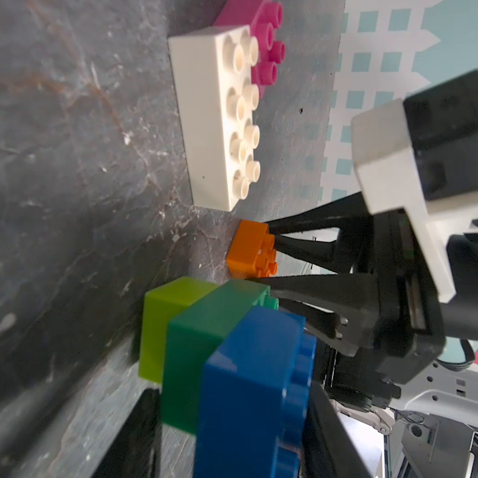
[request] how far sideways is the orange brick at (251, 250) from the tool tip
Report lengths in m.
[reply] right 0.016 metres
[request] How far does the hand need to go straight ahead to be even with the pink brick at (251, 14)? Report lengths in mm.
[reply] about 93 millimetres
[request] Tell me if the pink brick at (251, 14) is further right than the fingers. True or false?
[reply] true
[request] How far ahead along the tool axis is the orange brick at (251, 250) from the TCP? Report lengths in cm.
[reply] about 10.9 centimetres
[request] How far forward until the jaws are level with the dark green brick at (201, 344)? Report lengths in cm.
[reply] about 0.8 centimetres
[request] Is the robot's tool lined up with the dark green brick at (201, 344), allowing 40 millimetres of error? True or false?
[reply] true
